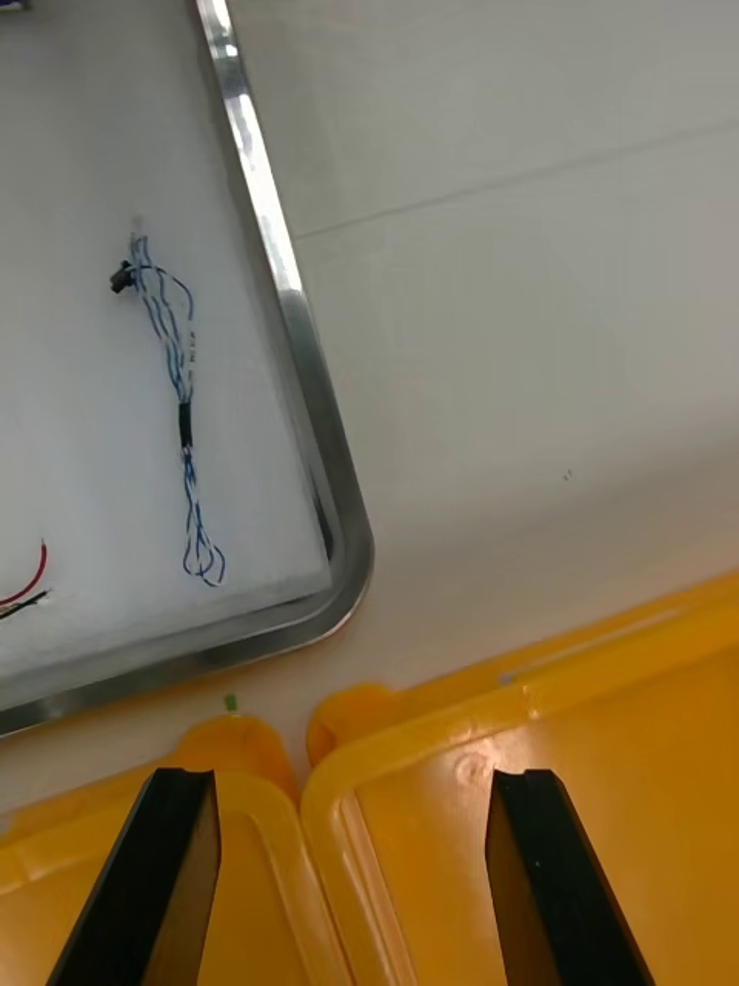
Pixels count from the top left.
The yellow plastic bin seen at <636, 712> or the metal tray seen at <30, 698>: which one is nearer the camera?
Pretty sure it's the metal tray.

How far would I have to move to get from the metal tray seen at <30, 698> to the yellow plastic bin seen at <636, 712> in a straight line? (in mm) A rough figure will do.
Approximately 280 mm.

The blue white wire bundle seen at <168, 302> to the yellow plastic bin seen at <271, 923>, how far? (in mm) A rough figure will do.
I'd say 289 mm.

